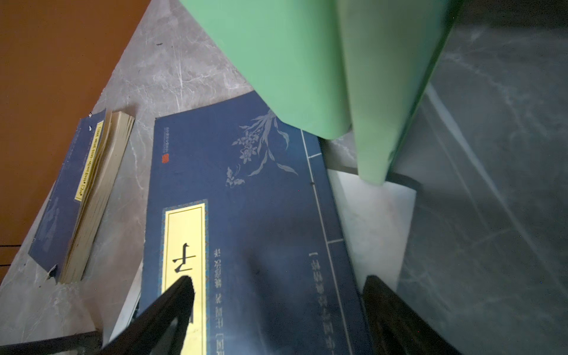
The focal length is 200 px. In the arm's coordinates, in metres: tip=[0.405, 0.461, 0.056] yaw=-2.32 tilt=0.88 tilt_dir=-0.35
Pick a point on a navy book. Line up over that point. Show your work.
Navy book: pixel (243, 228)
Where the gripper would land: (289, 279)
Error right in the image ≈ -0.030 m
Error up in the image ≈ 0.027 m
Image right, in the arm's axes = (cos(yaw), sin(yaw)) = (cos(-2.32), sin(-2.32)) = (-0.681, -0.732)
Image up, in the arm's axes = (-sin(yaw), cos(yaw)) = (0.732, -0.681)
Move = error right × image right + error up × image up = -0.030 × (-0.681, -0.732) + 0.027 × (0.732, -0.681) = (0.040, 0.004) m
Goal = tip + move = (0.405, 0.461) + (0.040, 0.004) = (0.445, 0.465) m
Length of the move = √(0.040² + 0.004²) = 0.040 m
Lined up to begin with (within 0.02 m)? 0.040 ≥ 0.02, so no
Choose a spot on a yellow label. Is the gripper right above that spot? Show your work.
Yellow label: pixel (87, 169)
Where the gripper would land: (289, 279)
Error right in the image ≈ -0.253 m
Error up in the image ≈ 0.098 m
Image right, in the arm's axes = (cos(yaw), sin(yaw)) = (cos(-2.32), sin(-2.32)) = (-0.681, -0.732)
Image up, in the arm's axes = (-sin(yaw), cos(yaw)) = (0.732, -0.681)
Move = error right × image right + error up × image up = -0.253 × (-0.681, -0.732) + 0.098 × (0.732, -0.681) = (0.244, 0.118) m
Goal = tip + move = (0.405, 0.461) + (0.244, 0.118) = (0.649, 0.579) m
Length of the move = √(0.244² + 0.118²) = 0.271 m
Lined up (within 0.02 m)? 0.271 ≥ 0.02, so no
